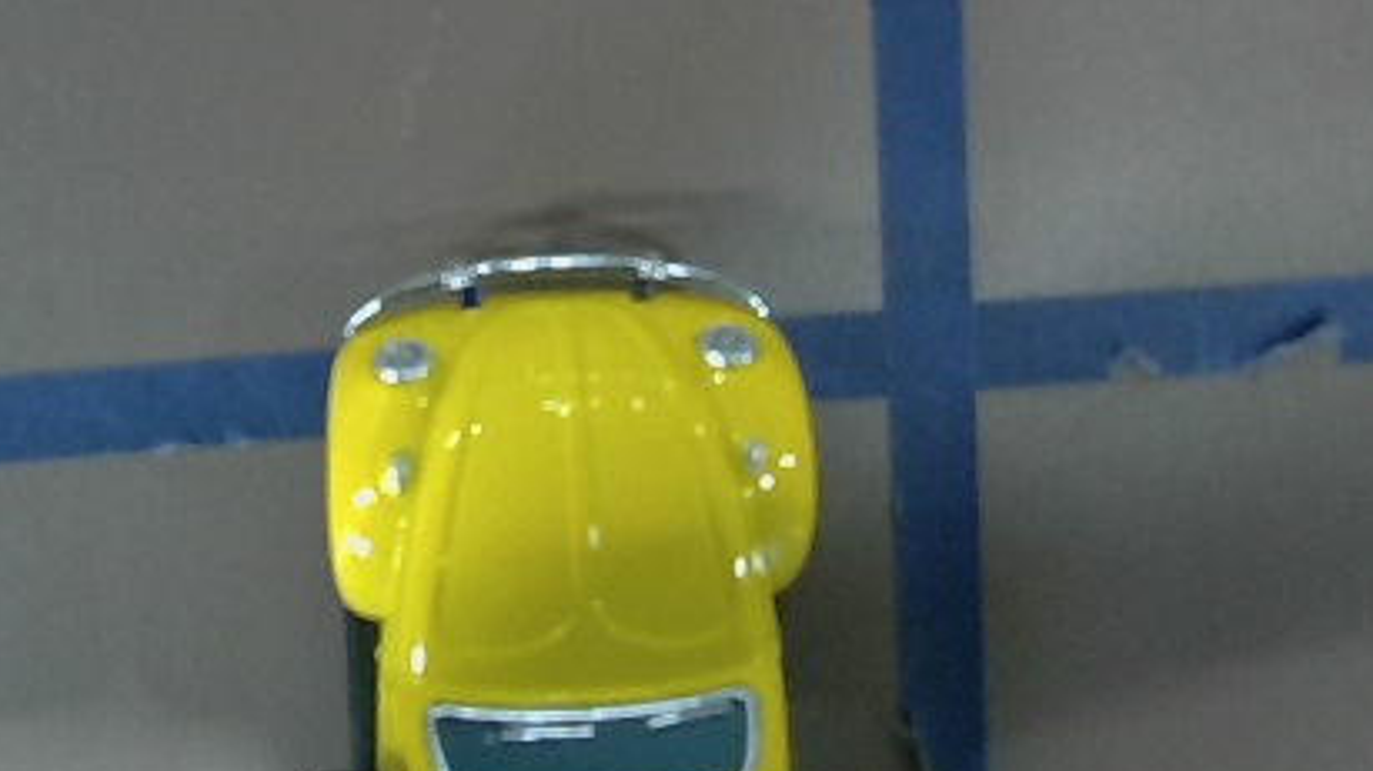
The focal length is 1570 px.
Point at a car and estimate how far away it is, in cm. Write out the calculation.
Pixel: (576, 645)
Endpoints: (375, 682), (786, 682)
Size in pixels = 786 − 375 = 411 px
Real size ≈ 3.7 cm
Distance from the camera = focal length × real size / size in pixels = 1570 × 3.7 / 411 = 14.1 cm
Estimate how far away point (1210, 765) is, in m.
0.187
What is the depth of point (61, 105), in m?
0.171
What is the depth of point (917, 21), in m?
0.171
